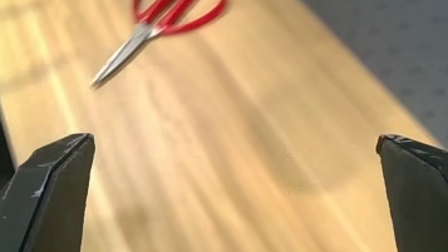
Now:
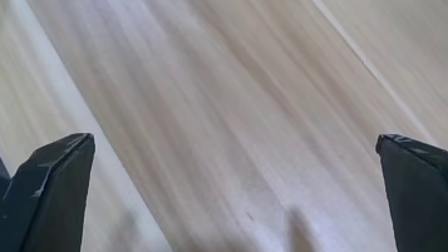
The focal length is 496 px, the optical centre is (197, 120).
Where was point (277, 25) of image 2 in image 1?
[304, 227]
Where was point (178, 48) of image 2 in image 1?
[221, 237]
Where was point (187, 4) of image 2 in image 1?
[231, 201]
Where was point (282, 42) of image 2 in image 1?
[308, 241]
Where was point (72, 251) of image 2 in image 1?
on the gripper
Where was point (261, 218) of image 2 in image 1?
out of view
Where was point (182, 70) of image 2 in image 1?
out of view
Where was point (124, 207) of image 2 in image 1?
out of view
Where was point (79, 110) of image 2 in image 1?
out of view
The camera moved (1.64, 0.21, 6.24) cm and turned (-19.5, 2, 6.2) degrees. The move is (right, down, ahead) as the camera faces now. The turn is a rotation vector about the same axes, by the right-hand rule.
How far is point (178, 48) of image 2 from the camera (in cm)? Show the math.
Same point in image 1: (221, 237)
Lens distortion: small
Without the rotation = (221, 237) rotated by (19.5, -2, -6.2) degrees = (206, 64)
Parallax in x = 206 - 178 = 28 px
Pixels from centre = 206 - 197 = 9 px
Depth = (focal length * move right - pixels from centre * move ahead) / parallax = (496 * 1.64 - 9 * 6.24) / 28 = (813.44 - 56.16) / 28 = 757.28 / 28 = 27.0 cm
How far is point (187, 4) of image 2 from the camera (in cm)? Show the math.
Same point in image 1: (231, 201)
Lens distortion: small
Without the rotation = (231, 201) rotated by (19.5, -2, -6.2) degrees = (213, 28)
Parallax in x = 213 - 187 = 26 px
Pixels from centre = 213 - 197 = 16 px
Depth = (focal length * move right - pixels from centre * move ahead) / parallax = (496 * 1.64 - 16 * 6.24) / 26 = (813.44 - 99.84) / 26 = 713.6 / 26 = 27.4 cm
